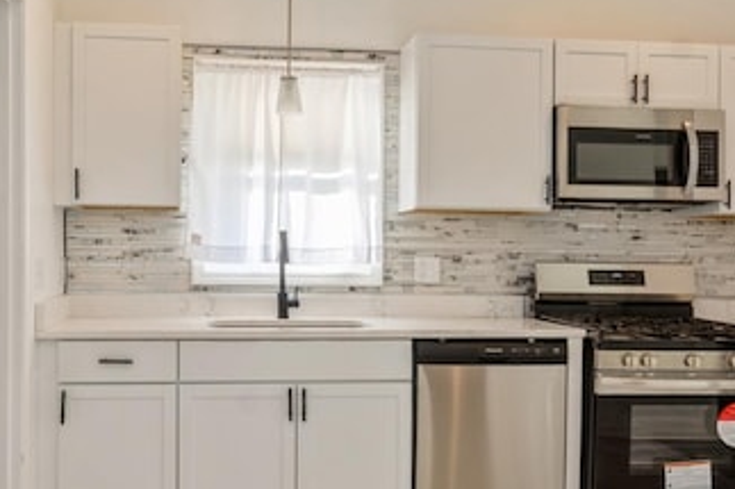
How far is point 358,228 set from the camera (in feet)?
12.5

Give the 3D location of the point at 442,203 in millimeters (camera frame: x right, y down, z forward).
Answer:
(315, -187, 3579)

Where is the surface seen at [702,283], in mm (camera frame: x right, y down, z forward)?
(1593, 167, 4205)

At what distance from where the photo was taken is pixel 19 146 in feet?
8.43

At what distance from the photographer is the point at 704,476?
11.5 feet

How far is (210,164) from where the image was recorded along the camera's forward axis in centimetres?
365

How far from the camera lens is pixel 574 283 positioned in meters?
3.94

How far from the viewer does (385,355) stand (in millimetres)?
3278

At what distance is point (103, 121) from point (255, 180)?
78cm

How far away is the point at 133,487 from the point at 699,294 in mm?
2818

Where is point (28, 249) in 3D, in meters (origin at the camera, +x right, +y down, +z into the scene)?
(-1.19, 0.02, 2.70)

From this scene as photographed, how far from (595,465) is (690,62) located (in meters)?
1.81

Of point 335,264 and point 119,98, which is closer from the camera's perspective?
point 119,98

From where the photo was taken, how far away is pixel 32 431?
292 centimetres

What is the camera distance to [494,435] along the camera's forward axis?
337 cm

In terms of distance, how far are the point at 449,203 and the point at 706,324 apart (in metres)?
1.27

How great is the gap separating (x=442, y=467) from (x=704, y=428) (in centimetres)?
106

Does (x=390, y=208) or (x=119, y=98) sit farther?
(x=390, y=208)

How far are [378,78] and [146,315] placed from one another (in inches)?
61.0

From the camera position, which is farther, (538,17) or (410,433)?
(538,17)

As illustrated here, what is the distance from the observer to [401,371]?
3.29m
